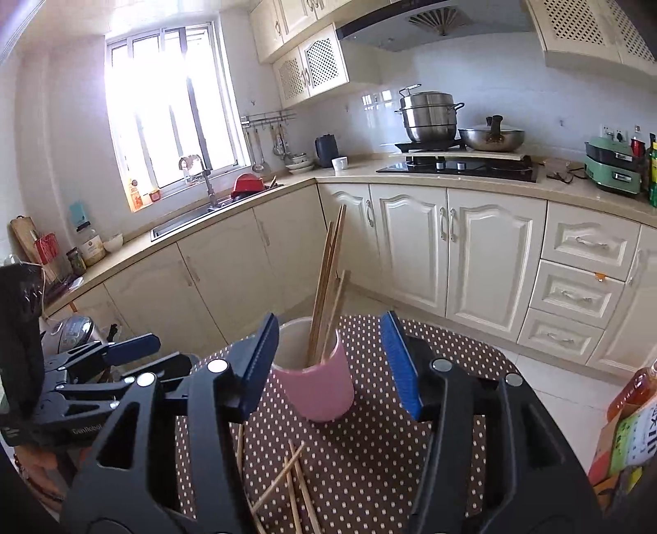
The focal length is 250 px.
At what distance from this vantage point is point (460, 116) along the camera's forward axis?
3.935ft

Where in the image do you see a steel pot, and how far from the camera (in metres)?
[427,115], 0.976 metres

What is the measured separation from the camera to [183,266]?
43.64 inches

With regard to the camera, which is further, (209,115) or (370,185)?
(209,115)

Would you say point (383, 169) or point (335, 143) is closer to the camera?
point (383, 169)

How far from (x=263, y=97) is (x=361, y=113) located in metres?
0.837

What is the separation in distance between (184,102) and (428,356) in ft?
7.109

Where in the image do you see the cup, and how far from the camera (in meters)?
(315, 386), 0.244 meters

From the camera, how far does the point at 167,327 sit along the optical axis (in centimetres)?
109.4

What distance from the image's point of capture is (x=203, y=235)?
1.153 meters

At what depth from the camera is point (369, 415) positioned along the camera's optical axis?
0.270 metres

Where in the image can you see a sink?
(197, 213)

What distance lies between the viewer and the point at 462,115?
1187 mm

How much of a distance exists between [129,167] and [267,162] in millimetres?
1117

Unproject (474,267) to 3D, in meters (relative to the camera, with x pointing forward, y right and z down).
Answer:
(0.978, 0.633, 0.038)

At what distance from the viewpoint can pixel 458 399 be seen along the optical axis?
61 millimetres

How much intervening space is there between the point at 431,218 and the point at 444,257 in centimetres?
19.3

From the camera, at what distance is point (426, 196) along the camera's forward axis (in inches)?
40.29

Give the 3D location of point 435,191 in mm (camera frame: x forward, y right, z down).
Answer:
(977, 449, -282)

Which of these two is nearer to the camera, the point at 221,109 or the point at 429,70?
the point at 429,70
